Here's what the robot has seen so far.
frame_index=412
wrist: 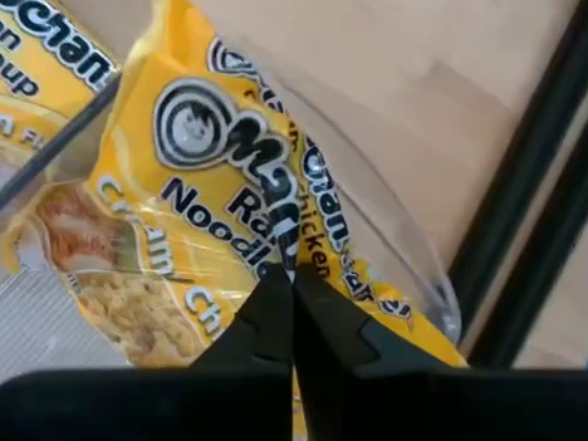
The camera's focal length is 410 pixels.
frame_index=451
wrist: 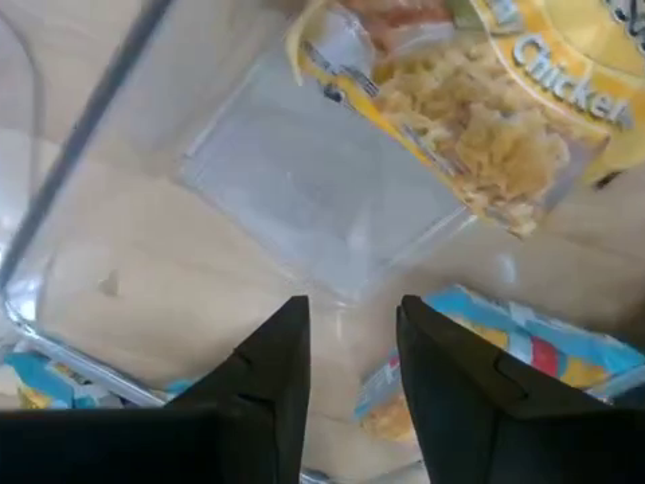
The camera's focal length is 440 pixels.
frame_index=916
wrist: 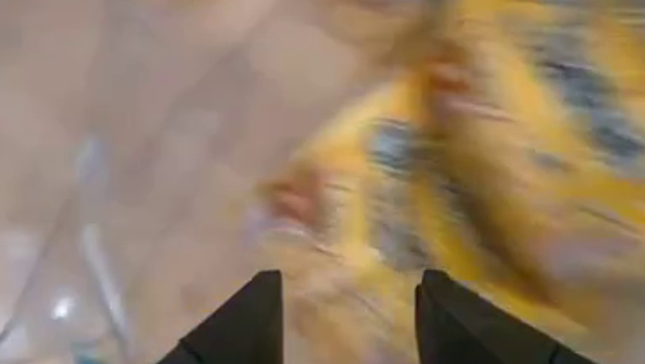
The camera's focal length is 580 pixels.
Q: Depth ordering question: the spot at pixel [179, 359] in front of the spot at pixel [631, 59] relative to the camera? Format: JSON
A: {"estimate": true}
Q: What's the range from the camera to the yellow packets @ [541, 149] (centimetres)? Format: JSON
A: {"estimate_cm": 19.1}
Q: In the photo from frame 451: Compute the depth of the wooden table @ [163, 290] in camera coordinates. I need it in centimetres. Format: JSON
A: {"estimate_cm": 26.4}
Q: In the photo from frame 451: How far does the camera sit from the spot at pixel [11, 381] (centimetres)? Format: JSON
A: {"estimate_cm": 33.7}
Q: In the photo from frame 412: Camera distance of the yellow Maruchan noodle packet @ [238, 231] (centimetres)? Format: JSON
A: {"estimate_cm": 11.7}
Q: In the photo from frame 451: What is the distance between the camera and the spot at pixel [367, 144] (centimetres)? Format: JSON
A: {"estimate_cm": 19.7}
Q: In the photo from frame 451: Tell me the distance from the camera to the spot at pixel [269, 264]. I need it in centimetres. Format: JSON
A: {"estimate_cm": 24.4}
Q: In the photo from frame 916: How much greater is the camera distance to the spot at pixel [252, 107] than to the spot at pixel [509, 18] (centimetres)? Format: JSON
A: {"estimate_cm": 14.8}
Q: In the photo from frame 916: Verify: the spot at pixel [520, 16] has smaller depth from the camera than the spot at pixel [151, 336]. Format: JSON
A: {"estimate": true}
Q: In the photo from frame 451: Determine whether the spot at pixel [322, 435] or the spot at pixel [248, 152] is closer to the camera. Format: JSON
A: {"estimate": "spot at pixel [248, 152]"}
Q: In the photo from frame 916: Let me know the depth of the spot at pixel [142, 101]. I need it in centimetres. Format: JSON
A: {"estimate_cm": 40.0}
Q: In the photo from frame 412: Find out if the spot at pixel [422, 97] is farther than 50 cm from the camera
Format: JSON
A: {"estimate": false}
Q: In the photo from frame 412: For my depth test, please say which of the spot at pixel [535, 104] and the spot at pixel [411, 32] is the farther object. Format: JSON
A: {"estimate": "spot at pixel [535, 104]"}
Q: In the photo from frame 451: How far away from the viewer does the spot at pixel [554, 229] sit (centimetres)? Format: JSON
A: {"estimate_cm": 21.5}
